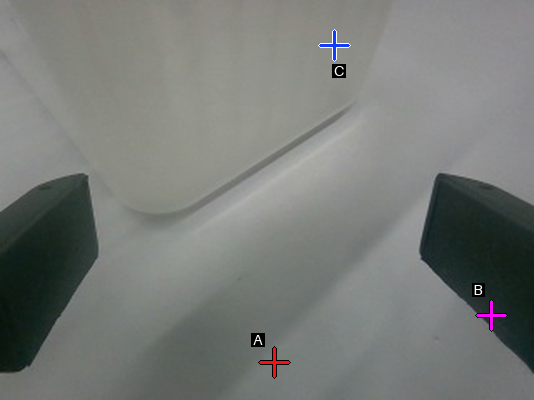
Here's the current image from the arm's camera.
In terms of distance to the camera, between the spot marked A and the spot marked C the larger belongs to the spot marked C.
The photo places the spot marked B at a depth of 6.6 centimetres.
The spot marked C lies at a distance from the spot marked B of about 10.2 centimetres.
